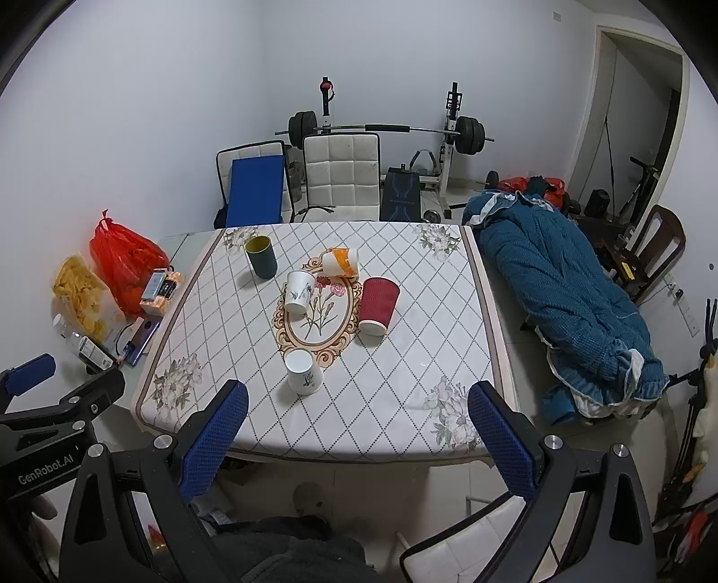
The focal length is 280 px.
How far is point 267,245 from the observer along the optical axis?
698mm

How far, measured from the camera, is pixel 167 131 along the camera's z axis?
80.8cm

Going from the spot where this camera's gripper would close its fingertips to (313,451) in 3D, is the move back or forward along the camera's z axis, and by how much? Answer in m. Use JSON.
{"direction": "forward", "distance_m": 0.340}

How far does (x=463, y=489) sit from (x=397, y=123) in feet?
8.523

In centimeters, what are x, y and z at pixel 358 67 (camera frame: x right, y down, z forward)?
(1.6, -188.3, 159.8)

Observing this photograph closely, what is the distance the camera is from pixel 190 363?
0.582 m

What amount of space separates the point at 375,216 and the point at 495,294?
2.978ft

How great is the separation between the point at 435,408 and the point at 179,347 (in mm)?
633

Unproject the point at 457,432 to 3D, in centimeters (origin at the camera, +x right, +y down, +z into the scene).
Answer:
(19.7, 24.9, 47.6)

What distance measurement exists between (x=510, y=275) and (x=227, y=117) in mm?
1896

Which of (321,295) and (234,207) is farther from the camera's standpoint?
(234,207)

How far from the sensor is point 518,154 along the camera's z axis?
2081 millimetres

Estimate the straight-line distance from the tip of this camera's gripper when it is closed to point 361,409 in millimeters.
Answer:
423

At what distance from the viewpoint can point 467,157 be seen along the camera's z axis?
2.211 m

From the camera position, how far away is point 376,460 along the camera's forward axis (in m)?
0.468

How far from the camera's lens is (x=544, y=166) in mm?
2115

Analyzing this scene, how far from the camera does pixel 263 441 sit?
0.475m

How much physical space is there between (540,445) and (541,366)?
5.215 ft

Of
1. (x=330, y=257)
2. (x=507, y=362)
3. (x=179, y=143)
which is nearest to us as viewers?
(x=507, y=362)

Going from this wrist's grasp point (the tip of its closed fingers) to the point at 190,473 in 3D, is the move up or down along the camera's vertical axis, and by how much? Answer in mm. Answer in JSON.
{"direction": "down", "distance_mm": 21}

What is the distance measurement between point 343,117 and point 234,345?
7.127ft

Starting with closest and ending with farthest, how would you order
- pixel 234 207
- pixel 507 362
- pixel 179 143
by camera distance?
pixel 507 362 → pixel 179 143 → pixel 234 207

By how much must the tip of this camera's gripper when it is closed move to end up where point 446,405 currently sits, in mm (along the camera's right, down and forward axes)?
(180, 165, 385)

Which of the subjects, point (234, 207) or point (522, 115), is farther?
point (522, 115)

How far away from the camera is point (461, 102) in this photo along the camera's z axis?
1.765 metres

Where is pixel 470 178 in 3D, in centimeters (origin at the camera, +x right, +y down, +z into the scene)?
(113.1, -126.3, 238.7)

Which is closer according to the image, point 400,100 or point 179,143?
point 179,143
